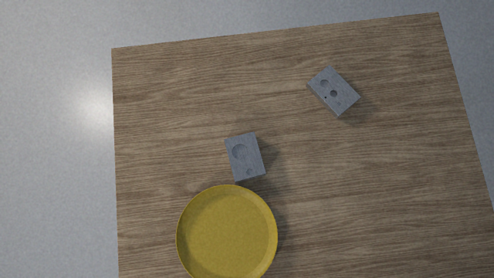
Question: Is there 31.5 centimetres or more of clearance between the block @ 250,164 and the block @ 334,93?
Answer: No

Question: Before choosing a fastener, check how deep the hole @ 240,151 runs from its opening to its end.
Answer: 0.6 centimetres

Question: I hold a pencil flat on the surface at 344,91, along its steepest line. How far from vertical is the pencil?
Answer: 90 degrees

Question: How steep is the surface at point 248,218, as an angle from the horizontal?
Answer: 0 degrees

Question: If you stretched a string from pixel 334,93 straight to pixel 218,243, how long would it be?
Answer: 43.0 centimetres

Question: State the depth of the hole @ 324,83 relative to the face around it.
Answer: 0.6 centimetres

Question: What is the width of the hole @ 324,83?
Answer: 2.1 centimetres

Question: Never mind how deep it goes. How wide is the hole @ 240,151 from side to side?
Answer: 3.5 centimetres

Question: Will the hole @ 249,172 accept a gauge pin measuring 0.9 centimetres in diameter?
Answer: Yes

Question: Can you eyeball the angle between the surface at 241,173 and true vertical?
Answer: 89 degrees

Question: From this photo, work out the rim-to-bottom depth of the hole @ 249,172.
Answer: 0.4 centimetres

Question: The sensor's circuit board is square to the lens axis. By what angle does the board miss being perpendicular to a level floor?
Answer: 77 degrees

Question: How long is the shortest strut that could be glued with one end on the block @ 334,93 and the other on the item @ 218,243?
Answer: 25.6 centimetres

